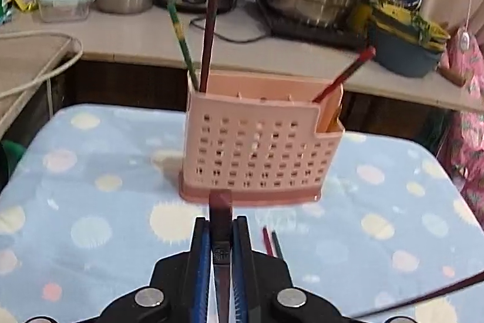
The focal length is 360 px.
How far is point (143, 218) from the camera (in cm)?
39.6
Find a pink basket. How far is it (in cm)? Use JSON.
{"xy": [256, 140], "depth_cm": 38.9}
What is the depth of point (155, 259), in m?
0.35
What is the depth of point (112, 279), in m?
0.32
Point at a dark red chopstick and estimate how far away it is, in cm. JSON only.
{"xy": [365, 57], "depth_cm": 32.4}
